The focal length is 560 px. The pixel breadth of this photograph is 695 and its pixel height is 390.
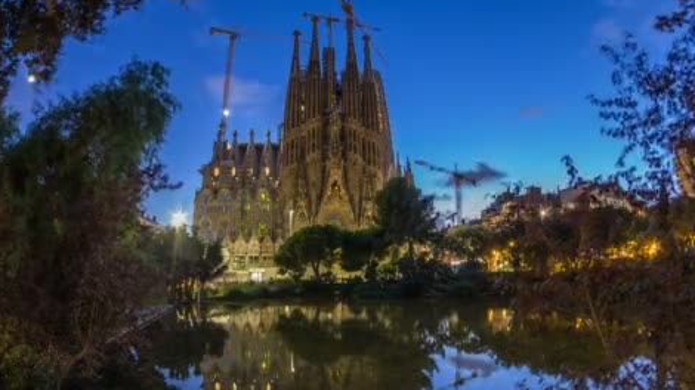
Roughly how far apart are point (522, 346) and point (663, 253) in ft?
49.1

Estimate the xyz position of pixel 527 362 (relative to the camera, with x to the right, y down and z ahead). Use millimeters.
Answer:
(5069, 4748, 15938)

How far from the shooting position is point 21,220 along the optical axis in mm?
8117

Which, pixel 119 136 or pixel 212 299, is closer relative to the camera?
pixel 119 136

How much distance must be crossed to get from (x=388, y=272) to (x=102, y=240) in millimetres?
44014

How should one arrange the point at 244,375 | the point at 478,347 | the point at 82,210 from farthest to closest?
the point at 478,347
the point at 244,375
the point at 82,210

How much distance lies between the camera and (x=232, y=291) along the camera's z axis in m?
47.5

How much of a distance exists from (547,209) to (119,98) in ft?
22.5

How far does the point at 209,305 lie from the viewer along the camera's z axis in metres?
42.4

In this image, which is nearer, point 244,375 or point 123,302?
point 123,302

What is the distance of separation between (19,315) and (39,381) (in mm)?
1562

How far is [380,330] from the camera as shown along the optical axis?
2461 cm

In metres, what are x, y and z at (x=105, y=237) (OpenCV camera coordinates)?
(-3.44, 0.60, 7.92)

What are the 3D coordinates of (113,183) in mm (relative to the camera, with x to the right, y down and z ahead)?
(-3484, -162, 8297)

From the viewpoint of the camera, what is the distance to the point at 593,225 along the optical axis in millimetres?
4752

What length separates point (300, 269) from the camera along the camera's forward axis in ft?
173

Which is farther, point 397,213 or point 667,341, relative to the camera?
point 397,213

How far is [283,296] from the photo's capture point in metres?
48.2

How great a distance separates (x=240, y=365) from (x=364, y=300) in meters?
27.5

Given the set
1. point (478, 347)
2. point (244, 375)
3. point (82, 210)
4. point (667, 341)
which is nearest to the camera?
point (667, 341)

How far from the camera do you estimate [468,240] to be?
183ft

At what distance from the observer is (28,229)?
835 centimetres

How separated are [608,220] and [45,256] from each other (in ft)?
24.5
